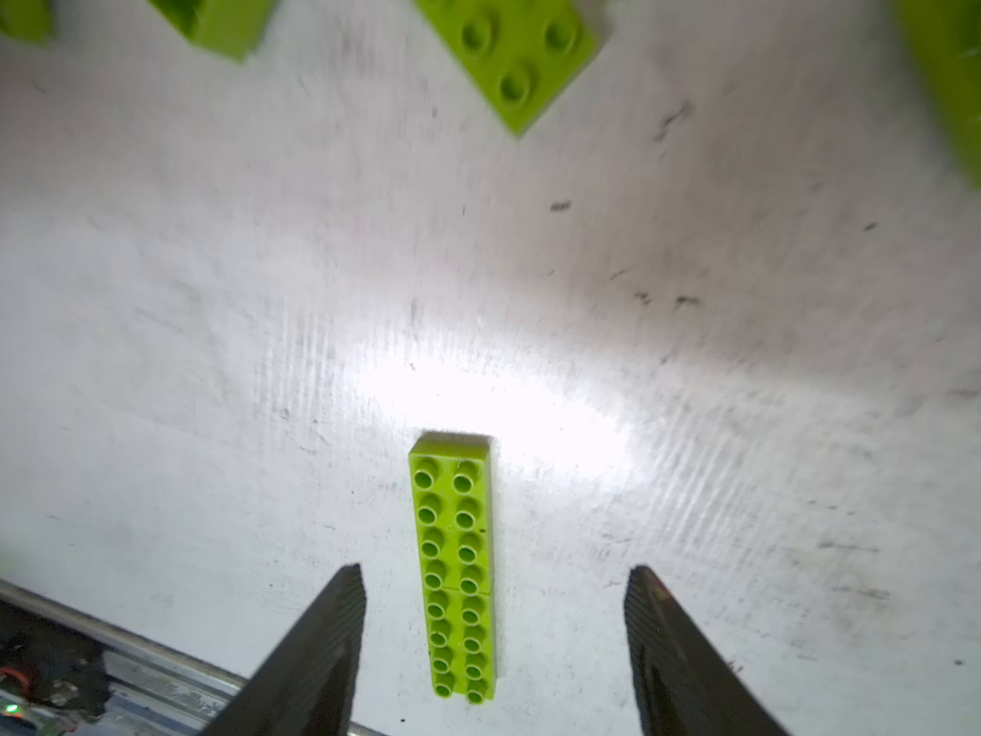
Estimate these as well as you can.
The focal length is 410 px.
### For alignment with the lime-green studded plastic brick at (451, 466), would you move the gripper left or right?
Left

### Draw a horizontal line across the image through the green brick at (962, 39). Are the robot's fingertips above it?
No

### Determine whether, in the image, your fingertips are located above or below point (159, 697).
Above

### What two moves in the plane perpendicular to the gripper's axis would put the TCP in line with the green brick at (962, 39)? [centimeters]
Right: 10.7 cm and up: 10.7 cm

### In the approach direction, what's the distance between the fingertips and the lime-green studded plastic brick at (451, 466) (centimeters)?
6.1 cm

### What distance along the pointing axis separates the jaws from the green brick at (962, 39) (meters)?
0.055 m

